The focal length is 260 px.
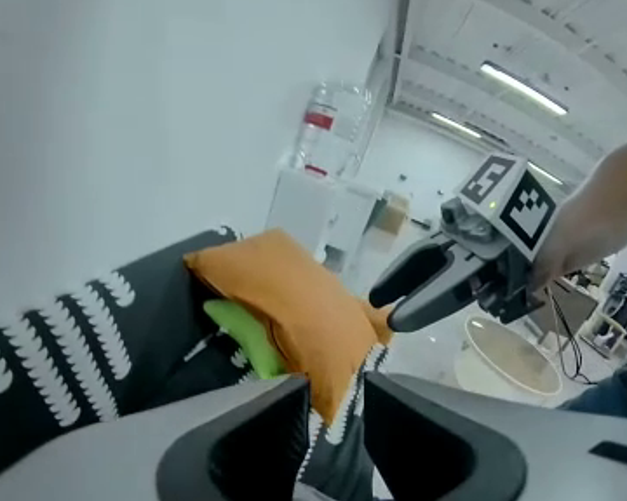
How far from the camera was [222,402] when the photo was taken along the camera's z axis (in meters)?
0.077

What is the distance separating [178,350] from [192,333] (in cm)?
6.5

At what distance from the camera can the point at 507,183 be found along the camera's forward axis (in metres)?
0.185

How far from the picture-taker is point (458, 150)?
4738mm

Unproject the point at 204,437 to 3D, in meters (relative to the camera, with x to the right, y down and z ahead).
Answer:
(-0.029, 0.050, 0.060)

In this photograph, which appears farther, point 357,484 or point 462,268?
point 357,484

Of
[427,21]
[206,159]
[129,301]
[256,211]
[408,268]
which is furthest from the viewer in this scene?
[427,21]

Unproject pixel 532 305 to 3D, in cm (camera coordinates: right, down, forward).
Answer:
(23.4, 6.1, 22.9)

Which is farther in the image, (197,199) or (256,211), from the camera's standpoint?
(256,211)

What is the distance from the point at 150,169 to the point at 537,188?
61.1 cm

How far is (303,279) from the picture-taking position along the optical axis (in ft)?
2.358

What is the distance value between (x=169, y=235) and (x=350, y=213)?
197.2 centimetres

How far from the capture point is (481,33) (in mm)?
2076

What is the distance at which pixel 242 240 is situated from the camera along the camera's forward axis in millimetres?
710

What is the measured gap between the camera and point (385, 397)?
90 millimetres

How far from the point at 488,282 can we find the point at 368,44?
2.207 m

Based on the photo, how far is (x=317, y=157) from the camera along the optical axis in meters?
1.271

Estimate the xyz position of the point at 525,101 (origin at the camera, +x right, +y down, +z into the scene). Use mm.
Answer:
(3095, -2211, 2878)

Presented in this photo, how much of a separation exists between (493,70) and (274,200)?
307.2 centimetres

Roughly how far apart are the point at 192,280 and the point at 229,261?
4.80 inches

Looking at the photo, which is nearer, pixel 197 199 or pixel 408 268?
pixel 408 268

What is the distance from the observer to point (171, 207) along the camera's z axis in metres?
0.590

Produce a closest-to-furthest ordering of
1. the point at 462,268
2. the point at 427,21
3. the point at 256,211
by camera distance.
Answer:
the point at 462,268 < the point at 256,211 < the point at 427,21
